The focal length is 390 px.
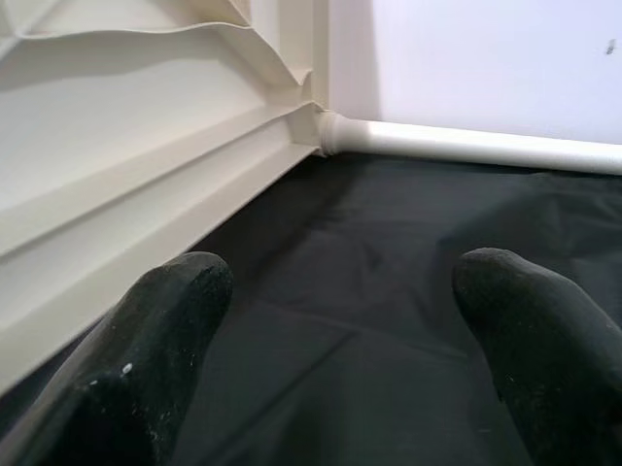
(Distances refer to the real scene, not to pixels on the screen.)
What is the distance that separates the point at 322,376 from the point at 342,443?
0.133 feet

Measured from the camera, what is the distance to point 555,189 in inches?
14.81

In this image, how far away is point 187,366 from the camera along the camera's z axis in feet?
0.244

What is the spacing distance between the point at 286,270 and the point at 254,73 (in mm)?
182

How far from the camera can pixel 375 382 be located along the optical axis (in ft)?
0.679

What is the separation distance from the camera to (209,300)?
86 mm

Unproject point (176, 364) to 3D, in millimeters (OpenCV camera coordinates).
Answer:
(-24, 24, 70)

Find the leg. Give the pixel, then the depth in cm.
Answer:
(466,146), 43.6 cm

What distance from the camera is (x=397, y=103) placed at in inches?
18.79

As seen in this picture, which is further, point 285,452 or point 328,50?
point 328,50

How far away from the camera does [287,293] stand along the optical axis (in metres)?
0.278

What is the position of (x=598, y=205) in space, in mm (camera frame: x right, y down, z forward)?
(253, -20, 346)

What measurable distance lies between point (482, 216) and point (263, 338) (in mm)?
225

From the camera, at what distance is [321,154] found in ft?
1.610

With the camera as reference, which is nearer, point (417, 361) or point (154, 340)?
point (154, 340)

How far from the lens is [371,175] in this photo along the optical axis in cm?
44.4

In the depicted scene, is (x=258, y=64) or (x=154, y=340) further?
(x=258, y=64)

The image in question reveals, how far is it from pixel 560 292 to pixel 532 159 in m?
0.409
